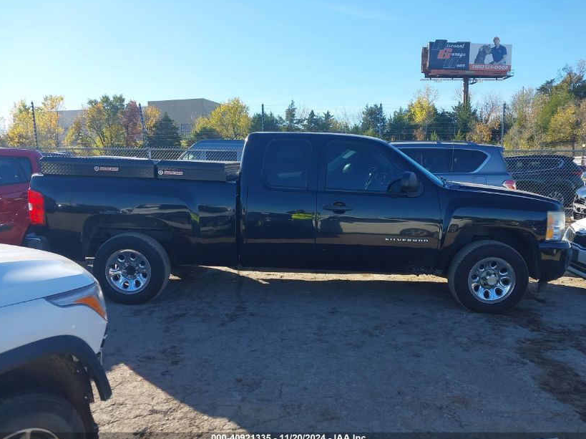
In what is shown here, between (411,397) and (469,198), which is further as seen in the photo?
(469,198)

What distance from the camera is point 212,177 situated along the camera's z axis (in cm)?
539

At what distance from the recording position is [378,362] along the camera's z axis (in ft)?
13.3

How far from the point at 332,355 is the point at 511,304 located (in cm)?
242

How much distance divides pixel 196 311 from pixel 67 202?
1.98 metres

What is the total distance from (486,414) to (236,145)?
11167mm

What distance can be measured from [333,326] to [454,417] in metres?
1.80

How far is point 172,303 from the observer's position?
5577 mm

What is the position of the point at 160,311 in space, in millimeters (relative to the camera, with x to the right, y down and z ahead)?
(-1516, 1056, 5277)

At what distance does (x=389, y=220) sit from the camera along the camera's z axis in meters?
5.28

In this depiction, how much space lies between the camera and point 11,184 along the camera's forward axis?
23.7 feet

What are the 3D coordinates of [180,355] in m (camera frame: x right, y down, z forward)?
(-1.02, 1.23, 4.17)

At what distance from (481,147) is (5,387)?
8.99m

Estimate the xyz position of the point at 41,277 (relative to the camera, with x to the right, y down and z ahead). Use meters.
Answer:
(-1.22, 0.28, 2.23)

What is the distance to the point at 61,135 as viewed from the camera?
44.0 m

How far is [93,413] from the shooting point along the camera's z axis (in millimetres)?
3262

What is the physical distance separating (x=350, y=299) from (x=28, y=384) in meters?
4.07

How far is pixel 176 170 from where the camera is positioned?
542 cm

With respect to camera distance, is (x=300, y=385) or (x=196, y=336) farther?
(x=196, y=336)

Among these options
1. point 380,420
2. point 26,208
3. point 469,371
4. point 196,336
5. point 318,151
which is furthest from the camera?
point 26,208

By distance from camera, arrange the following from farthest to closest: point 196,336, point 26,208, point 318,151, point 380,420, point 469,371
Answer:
point 26,208, point 318,151, point 196,336, point 469,371, point 380,420

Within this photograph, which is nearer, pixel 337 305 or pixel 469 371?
pixel 469 371

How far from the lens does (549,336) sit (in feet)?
15.4
